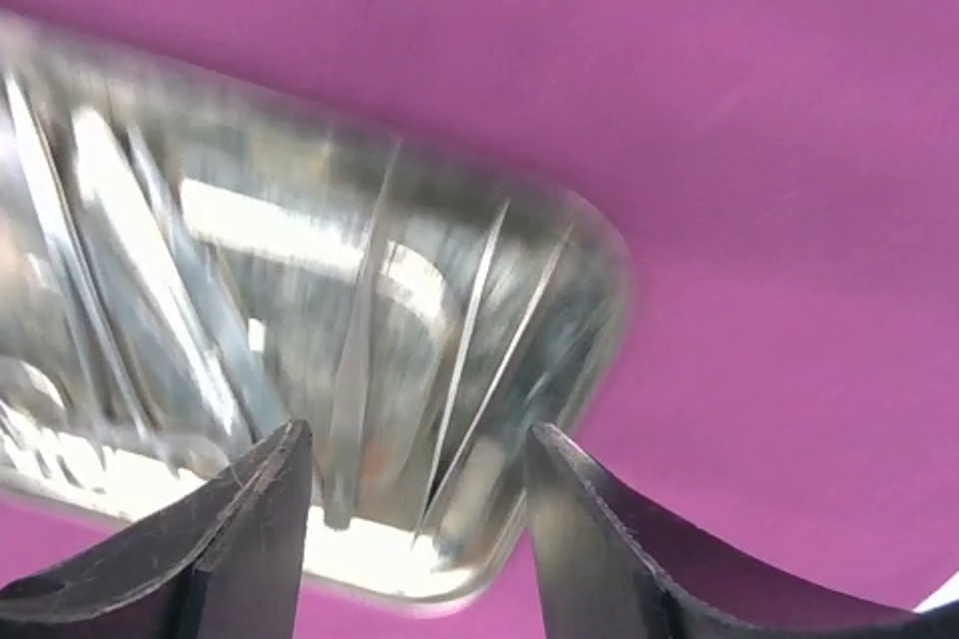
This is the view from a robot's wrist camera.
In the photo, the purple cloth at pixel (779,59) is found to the right of the gripper.
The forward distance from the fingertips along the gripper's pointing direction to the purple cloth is 0.064 m.
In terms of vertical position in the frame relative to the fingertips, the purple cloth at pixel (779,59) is further up.
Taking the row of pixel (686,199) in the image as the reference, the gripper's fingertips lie below it.
